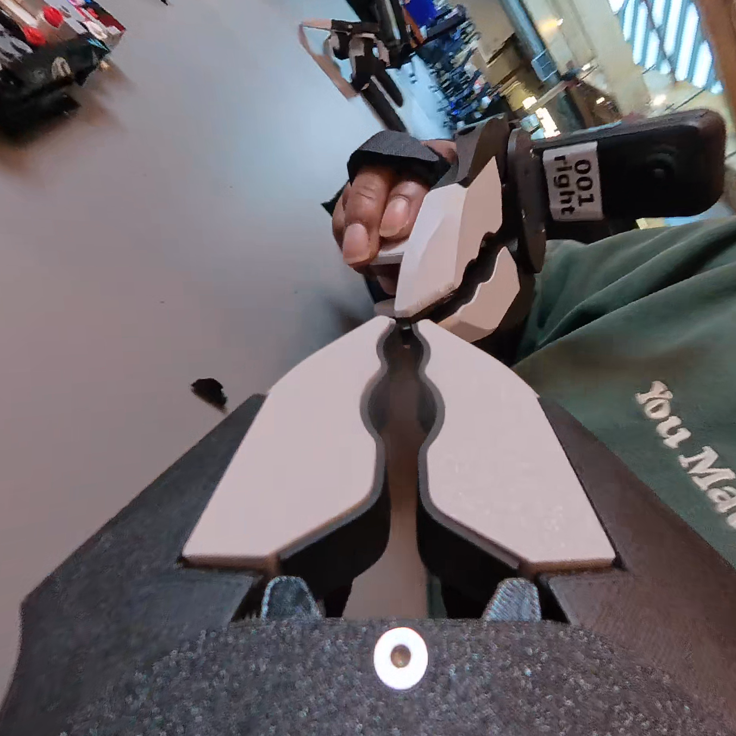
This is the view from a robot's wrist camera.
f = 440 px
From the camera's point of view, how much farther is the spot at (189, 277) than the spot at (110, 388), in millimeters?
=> 55
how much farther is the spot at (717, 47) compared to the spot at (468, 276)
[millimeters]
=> 3630
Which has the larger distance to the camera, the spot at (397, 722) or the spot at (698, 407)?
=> spot at (698, 407)
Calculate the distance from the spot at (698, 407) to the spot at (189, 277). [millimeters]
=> 267
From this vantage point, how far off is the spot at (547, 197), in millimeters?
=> 234
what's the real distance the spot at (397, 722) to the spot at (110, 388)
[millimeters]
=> 156
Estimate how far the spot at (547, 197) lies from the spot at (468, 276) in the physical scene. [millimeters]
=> 94
